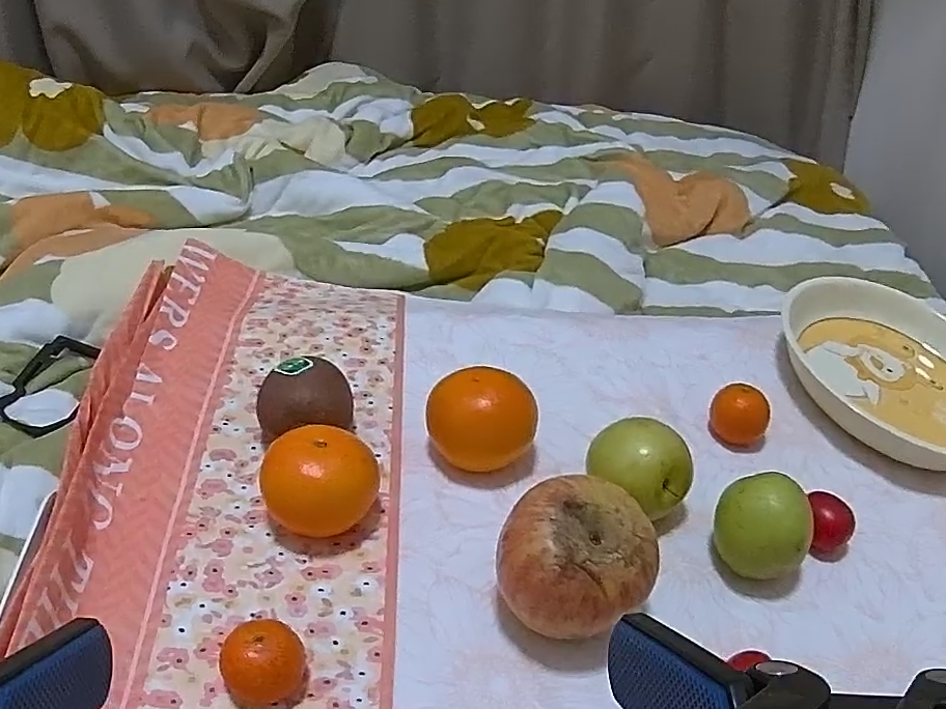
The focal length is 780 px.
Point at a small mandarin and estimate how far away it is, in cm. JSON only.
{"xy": [265, 661], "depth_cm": 30.6}
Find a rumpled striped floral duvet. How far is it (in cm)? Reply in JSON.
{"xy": [152, 193], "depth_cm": 100.5}
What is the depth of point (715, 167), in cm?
114.6
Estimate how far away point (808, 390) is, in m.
0.443
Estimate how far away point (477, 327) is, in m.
0.515
